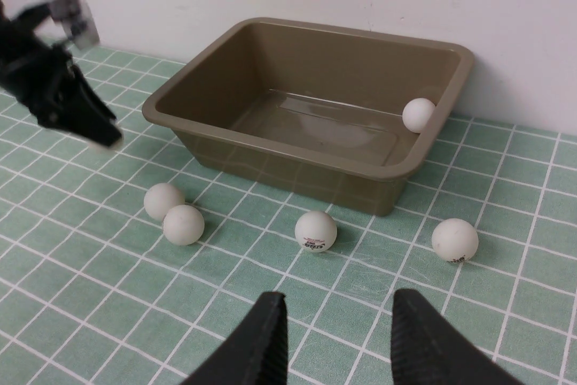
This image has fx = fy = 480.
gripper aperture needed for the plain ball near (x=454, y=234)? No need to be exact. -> 4 cm
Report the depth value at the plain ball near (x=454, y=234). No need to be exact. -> 42 cm
